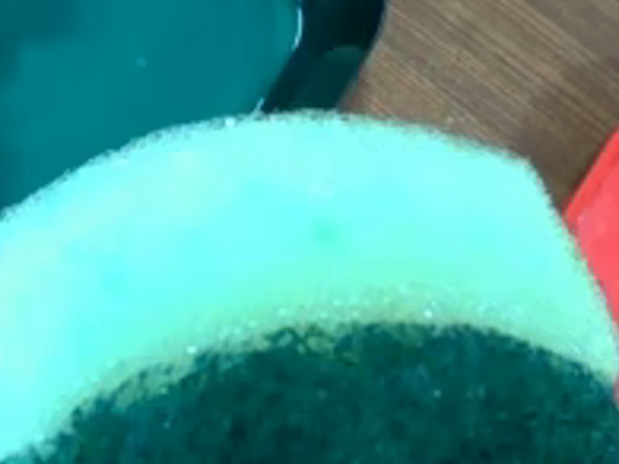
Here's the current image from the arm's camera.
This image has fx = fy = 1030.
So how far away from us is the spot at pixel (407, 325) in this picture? It's about 56 mm away.
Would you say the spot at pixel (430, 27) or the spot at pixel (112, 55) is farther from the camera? The spot at pixel (430, 27) is more distant.
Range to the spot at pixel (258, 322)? Looks like 54 mm.
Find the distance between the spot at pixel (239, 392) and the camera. The depth is 56 mm.
